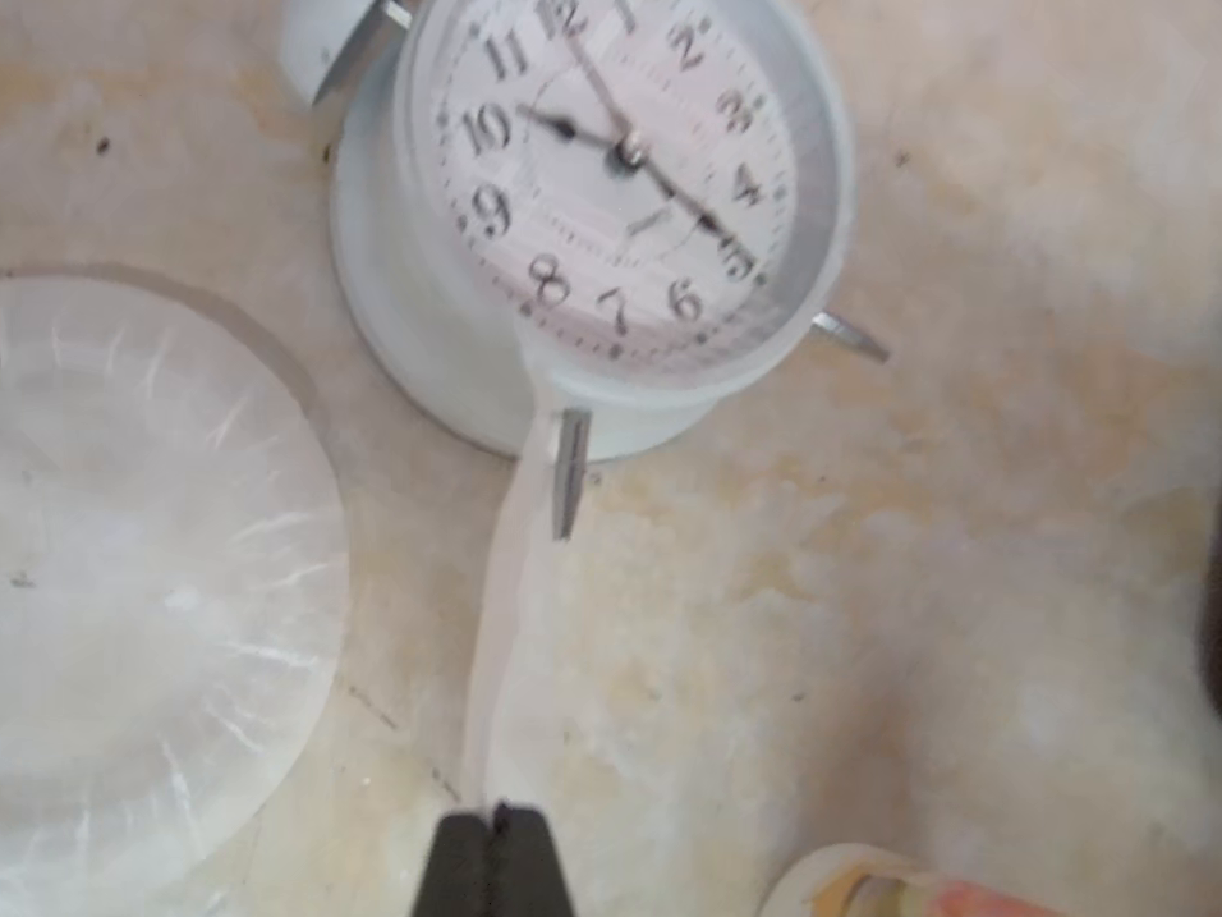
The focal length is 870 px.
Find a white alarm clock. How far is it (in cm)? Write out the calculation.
Position in the image: (595, 157)
Edge pixels: (335, 183), (796, 11)
Apparent size = √((796 - 335)² + (183 - 11)²) = 492 px
Actual size ≈ 10.9 cm
Distance from the camera = focal length · actual size / apparent size = 870 · 10.9 / 492 = 19.3 cm
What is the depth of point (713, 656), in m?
0.22
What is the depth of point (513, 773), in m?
0.20
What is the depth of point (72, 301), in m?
0.18
